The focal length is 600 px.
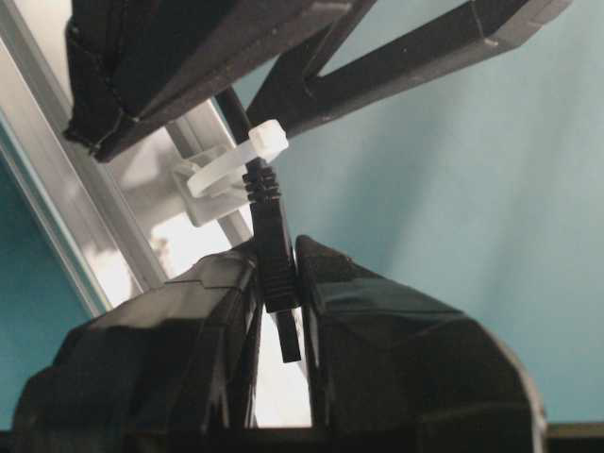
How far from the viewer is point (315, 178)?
23.3cm

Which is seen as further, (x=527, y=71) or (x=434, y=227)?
(x=527, y=71)

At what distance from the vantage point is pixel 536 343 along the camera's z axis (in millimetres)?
264

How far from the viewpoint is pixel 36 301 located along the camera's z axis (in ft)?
0.588

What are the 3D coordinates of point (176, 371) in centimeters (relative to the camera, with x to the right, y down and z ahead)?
(-1.3, 1.7, 6.7)

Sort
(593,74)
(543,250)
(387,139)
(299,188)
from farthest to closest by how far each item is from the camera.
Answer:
1. (593,74)
2. (543,250)
3. (387,139)
4. (299,188)

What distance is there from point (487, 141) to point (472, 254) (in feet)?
0.186

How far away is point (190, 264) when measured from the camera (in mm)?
174

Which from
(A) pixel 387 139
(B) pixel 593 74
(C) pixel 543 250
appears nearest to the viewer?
(A) pixel 387 139

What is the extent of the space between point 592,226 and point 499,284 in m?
0.073

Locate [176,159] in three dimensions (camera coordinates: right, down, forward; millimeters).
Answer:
(-34, -18, 180)

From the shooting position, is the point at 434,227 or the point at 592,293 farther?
the point at 592,293

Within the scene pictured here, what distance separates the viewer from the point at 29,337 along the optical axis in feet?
0.578

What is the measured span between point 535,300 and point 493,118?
87mm

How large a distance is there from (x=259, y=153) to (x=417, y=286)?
0.110m

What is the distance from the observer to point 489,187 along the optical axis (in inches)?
10.73

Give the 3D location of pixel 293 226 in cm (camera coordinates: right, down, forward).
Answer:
(0.1, 0.2, 22.3)

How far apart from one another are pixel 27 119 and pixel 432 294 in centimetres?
16.3

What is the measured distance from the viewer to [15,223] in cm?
18.2

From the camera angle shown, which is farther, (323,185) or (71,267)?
(323,185)

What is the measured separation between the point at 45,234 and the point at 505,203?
0.645ft

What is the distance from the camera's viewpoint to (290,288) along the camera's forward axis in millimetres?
153

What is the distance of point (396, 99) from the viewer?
26.0 centimetres
